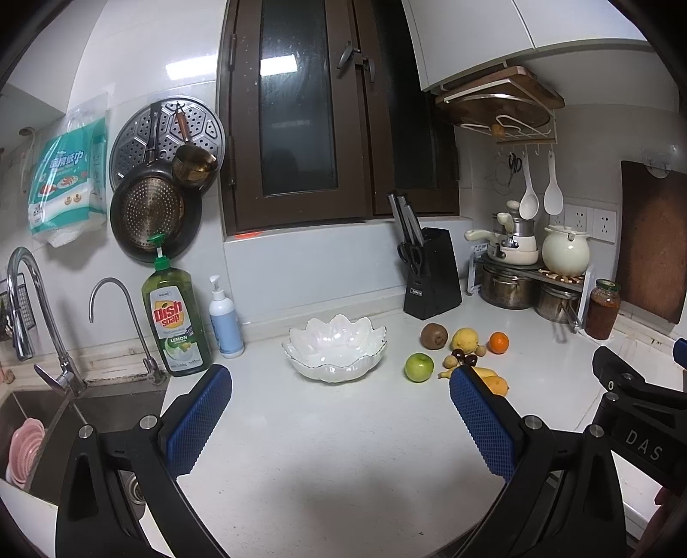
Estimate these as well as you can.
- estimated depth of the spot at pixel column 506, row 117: 43 centimeters.
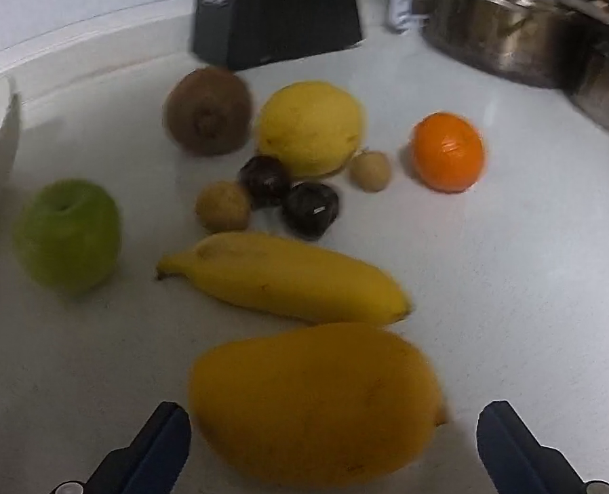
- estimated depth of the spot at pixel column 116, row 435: 13 centimeters.
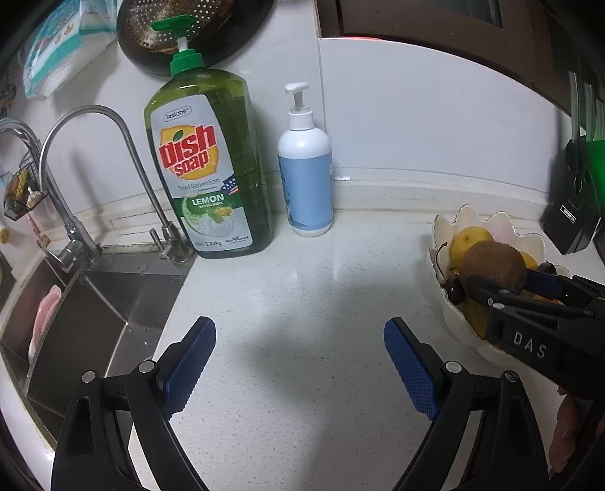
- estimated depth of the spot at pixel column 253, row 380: 18 centimeters.
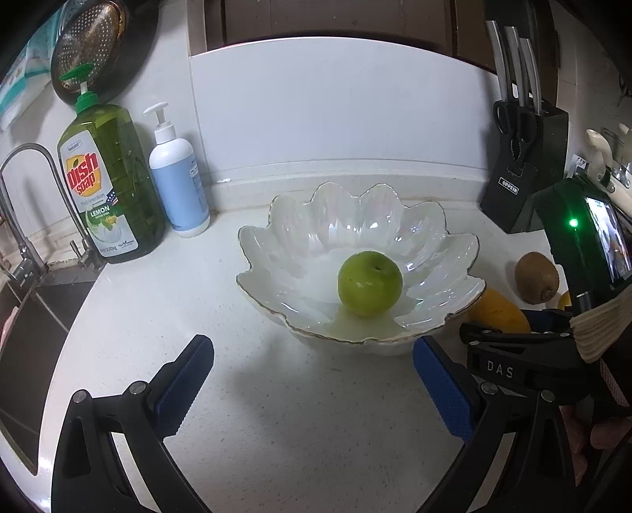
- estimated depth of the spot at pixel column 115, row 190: 21 centimeters.
